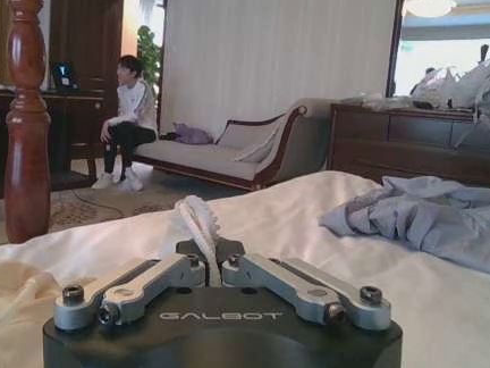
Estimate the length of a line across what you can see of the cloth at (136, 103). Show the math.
True size ≈ 40.0 cm
Edge pixels: (133, 122), (141, 78)
Size in the image = √((141 - 133)² + (122 - 78)²) = 45 px
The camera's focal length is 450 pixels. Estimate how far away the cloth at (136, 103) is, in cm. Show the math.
Depth = focal length × true size / size in the image = 450 × 40.0 / 45 = 400.0 cm
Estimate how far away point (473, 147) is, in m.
2.56
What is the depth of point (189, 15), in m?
4.61
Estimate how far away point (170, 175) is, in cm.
465.2
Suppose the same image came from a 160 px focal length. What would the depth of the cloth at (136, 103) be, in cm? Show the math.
Depth = focal length × true size / size in the image = 160 × 40.0 / 45 = 142.2 cm
